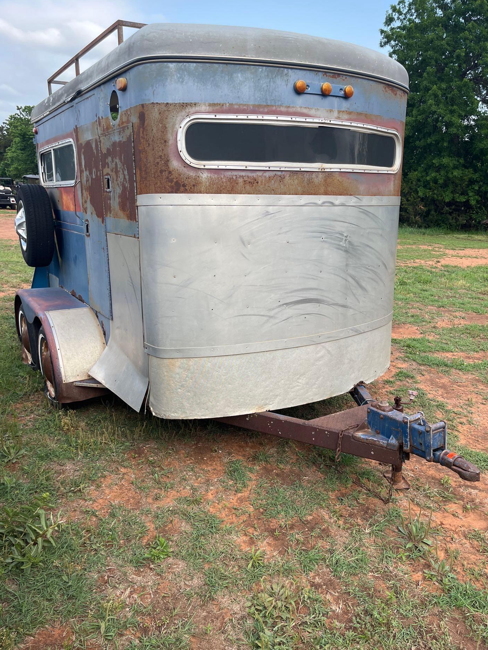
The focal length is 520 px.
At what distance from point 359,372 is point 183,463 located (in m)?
1.49

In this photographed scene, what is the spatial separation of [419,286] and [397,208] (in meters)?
6.86

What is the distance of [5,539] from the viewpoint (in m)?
2.98

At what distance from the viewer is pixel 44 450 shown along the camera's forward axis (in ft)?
13.0

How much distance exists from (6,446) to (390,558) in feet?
9.33

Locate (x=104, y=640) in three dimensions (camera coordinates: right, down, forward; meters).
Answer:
(-0.64, 1.44, 2.40)

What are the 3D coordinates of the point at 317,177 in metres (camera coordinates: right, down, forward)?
(0.49, -0.97, 3.40)

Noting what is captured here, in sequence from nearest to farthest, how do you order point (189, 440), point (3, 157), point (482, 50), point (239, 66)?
point (239, 66), point (189, 440), point (482, 50), point (3, 157)

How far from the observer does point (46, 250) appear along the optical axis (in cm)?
554

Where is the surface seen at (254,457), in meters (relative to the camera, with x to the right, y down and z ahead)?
(0.08, 1.01, 3.96)

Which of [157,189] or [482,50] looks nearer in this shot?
[157,189]

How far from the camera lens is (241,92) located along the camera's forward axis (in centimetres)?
311

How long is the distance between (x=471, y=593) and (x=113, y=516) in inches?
80.8

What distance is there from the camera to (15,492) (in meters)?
3.43

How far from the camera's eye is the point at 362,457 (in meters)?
3.36

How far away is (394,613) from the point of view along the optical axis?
2533 mm

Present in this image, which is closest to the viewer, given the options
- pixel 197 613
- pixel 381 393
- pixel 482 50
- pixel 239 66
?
pixel 197 613

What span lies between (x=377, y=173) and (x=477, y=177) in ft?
77.2

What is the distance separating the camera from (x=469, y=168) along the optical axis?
24838 millimetres

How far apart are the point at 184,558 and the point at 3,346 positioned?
14.2 feet

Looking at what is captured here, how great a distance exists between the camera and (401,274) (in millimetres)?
11803

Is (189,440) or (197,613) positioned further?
(189,440)

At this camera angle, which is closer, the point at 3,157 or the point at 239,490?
the point at 239,490
